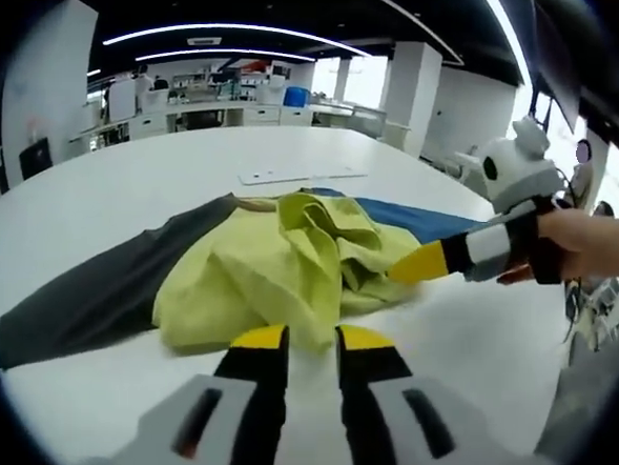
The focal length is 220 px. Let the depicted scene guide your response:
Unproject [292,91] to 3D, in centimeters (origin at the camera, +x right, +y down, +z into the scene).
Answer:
(-19.9, -167.4, 224.0)

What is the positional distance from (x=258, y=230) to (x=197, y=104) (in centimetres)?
264.1

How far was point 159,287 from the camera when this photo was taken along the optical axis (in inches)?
6.54

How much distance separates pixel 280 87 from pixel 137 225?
8.108 ft

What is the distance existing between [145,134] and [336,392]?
7.660 feet

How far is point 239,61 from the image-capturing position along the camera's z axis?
4.953 meters

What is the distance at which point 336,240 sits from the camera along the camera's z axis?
0.215 m

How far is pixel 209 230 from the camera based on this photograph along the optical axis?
0.252 m

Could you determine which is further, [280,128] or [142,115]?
[142,115]

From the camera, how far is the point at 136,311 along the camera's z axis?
0.140 metres

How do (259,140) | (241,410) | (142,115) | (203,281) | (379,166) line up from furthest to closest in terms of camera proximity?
(142,115), (259,140), (379,166), (203,281), (241,410)

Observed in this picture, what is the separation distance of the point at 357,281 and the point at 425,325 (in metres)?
0.087

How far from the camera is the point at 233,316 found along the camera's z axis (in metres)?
0.151

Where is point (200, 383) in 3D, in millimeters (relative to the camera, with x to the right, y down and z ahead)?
(-39, 54, 59)

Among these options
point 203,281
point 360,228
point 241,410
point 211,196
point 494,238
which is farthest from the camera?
point 211,196

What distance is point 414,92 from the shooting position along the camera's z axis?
10.802 ft

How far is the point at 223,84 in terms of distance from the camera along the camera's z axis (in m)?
4.462

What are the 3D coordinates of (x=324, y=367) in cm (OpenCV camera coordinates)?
(1.1, 10.4, 14.8)

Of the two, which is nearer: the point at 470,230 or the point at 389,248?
the point at 470,230

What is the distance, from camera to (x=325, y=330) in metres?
0.144

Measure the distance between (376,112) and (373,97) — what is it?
321.6 cm

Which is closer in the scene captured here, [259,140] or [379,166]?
[379,166]

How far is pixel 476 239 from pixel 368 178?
39.7 centimetres
